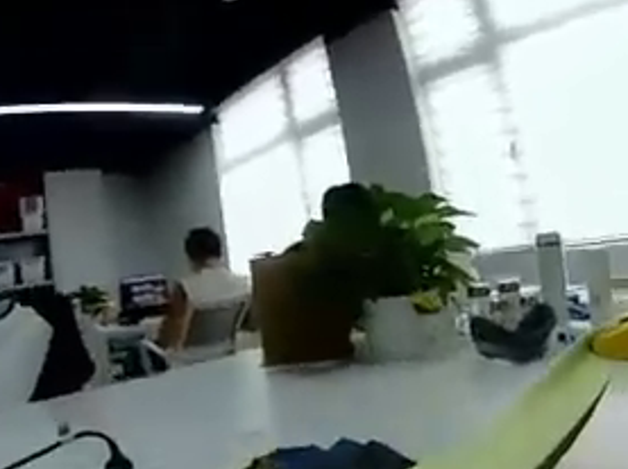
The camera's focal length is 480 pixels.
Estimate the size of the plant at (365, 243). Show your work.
Actual size ≈ 33.6 cm
Edges: (304, 234), (454, 258)
Size in pixels = √((454 - 304)² + (258 - 234)²) = 152 px
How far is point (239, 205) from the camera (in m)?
4.411
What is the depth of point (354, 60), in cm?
292.8
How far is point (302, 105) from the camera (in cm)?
351.7
